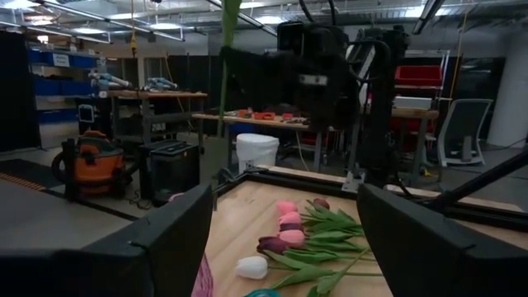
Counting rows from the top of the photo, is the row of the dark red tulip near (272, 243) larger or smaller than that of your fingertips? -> Larger.
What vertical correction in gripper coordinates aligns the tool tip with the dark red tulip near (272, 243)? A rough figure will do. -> 10 inches down.
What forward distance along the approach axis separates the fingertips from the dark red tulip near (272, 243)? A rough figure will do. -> About 11 inches.
